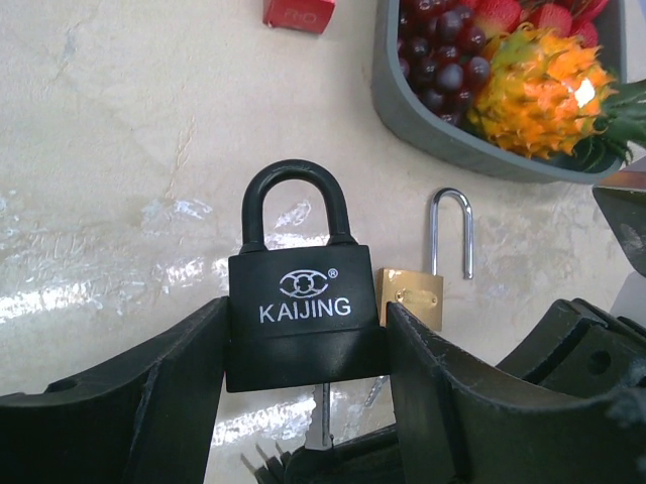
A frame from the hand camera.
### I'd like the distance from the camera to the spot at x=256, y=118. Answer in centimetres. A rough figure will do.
30 centimetres

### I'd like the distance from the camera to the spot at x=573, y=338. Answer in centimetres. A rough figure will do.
13 centimetres

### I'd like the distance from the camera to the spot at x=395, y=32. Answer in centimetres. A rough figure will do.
28 centimetres

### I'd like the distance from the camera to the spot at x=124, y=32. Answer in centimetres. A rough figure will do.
27 centimetres

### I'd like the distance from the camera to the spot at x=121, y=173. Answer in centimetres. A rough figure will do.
26 centimetres

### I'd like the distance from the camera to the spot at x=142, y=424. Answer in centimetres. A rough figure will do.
8 centimetres

